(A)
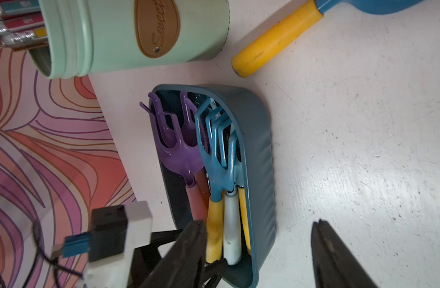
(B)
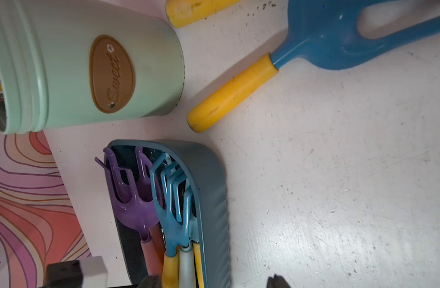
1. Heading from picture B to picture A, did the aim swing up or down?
down
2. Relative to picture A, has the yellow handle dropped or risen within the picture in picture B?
dropped
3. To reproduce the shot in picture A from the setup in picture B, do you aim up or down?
down
